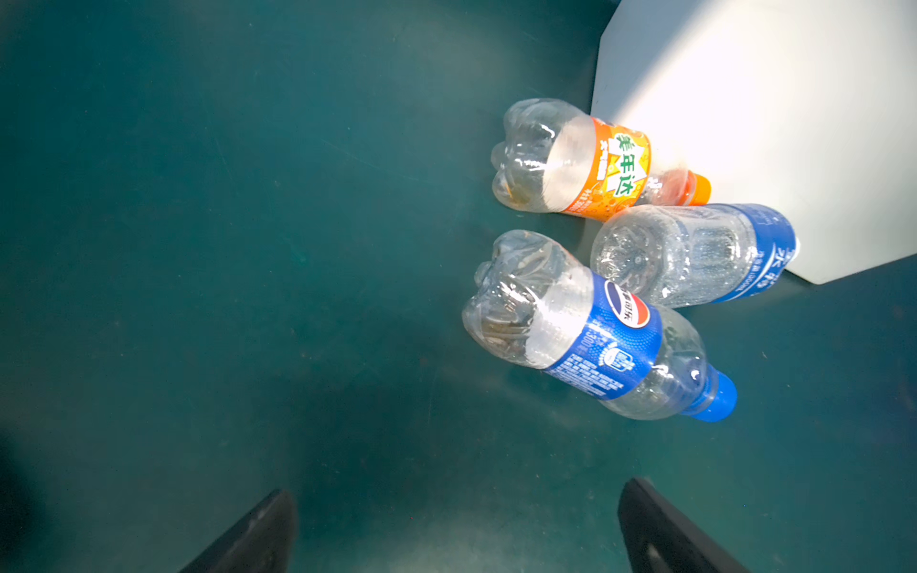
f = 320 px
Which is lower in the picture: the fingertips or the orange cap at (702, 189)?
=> the fingertips
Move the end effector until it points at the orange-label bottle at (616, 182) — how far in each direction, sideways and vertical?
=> right 10.0 cm, up 6.3 cm
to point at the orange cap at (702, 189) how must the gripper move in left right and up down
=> right 17.5 cm, up 5.5 cm
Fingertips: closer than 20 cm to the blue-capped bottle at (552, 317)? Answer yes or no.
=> yes
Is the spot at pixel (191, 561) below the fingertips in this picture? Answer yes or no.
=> yes
